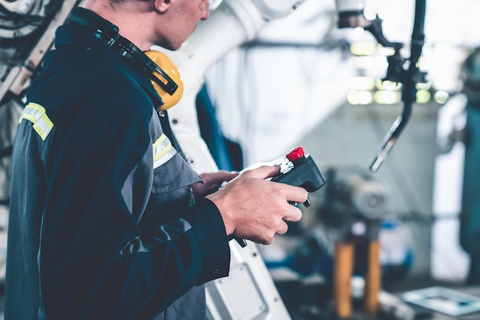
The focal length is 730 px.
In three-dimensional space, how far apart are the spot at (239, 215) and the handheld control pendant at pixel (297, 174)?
12.4 centimetres.
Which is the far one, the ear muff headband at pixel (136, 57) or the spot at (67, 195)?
The ear muff headband at pixel (136, 57).
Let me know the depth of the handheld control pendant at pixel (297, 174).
106.6 centimetres.
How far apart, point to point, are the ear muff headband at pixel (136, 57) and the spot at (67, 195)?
25.8 centimetres.
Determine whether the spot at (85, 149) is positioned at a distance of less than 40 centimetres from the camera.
No.
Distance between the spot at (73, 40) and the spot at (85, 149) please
19.7 centimetres.
